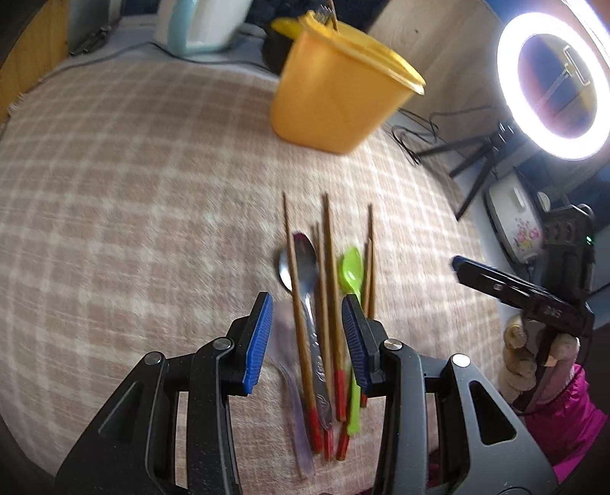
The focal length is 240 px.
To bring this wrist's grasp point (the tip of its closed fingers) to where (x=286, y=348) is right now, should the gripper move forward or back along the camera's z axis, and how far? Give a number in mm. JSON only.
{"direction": "forward", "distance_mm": 36}

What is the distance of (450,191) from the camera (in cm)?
42.0

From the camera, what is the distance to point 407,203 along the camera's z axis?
0.316 metres

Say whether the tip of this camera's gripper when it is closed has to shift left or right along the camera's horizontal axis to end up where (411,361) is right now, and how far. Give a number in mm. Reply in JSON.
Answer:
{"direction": "right", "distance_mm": 35}

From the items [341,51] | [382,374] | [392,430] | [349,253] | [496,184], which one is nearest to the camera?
[392,430]

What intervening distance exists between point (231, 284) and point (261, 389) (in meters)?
0.084

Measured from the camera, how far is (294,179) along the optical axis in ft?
0.785

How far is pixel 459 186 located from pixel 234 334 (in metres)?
0.574

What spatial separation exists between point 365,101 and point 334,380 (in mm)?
262

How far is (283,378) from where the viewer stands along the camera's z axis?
0.510ft

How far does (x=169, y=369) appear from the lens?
0.064m

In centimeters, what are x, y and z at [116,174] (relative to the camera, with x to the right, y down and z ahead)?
(-17.1, -6.1, 15.5)

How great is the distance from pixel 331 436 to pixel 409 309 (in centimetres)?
15.8

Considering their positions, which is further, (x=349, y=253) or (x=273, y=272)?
(x=349, y=253)

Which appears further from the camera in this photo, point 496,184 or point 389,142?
point 496,184

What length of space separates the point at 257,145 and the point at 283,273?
143mm

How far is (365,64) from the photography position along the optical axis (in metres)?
0.157

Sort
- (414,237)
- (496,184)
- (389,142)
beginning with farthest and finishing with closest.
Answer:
(496,184)
(389,142)
(414,237)

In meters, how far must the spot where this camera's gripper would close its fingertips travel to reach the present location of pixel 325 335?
0.069

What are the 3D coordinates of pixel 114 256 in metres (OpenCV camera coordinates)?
(-0.145, 0.011, 0.134)

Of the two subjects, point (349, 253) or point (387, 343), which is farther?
point (349, 253)

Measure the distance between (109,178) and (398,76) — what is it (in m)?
0.281

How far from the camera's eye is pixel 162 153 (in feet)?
0.604

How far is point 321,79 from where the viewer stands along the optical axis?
0.179 m

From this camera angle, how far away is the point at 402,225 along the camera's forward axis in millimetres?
289

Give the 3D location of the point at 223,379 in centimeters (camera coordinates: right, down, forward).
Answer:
(-2.6, 4.5, 6.3)

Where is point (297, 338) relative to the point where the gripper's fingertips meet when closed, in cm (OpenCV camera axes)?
(-0.6, 4.1, 4.2)
